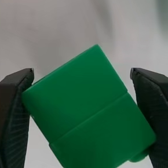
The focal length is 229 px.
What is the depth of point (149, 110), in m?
0.08
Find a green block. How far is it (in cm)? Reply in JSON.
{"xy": [90, 117], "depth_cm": 7.8}
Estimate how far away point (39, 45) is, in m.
0.13
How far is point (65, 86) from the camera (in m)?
0.08
